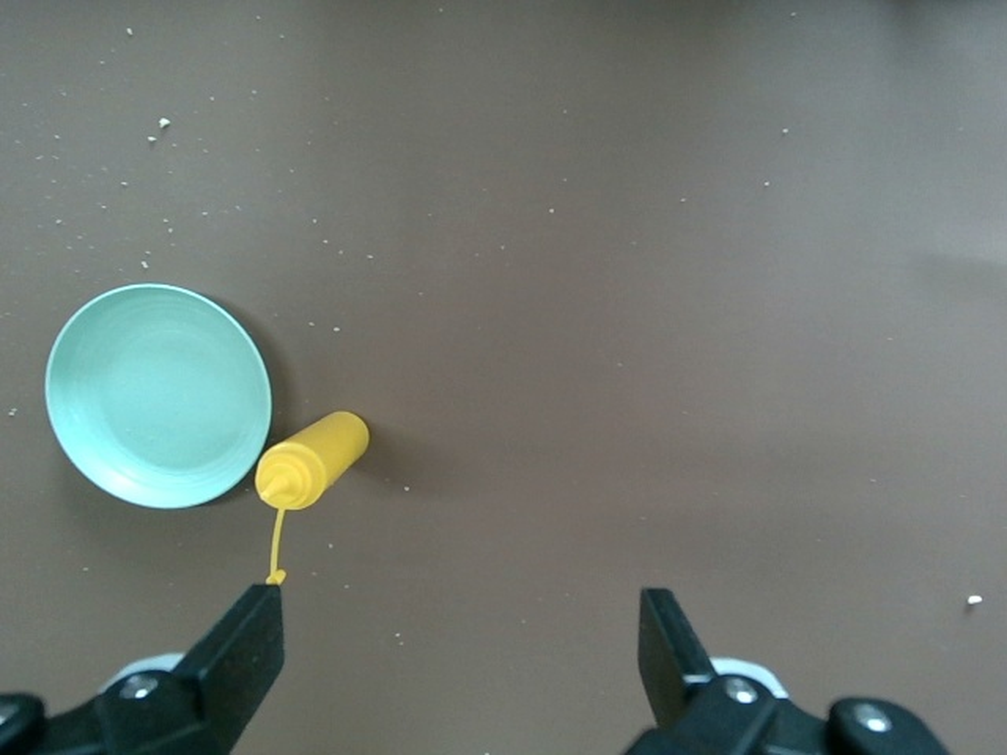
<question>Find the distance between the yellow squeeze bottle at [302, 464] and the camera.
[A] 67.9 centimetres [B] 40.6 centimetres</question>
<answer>[B]</answer>
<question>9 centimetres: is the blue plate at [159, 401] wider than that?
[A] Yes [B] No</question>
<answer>[A]</answer>
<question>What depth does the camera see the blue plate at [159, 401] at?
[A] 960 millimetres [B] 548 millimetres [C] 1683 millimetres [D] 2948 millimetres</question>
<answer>[B]</answer>
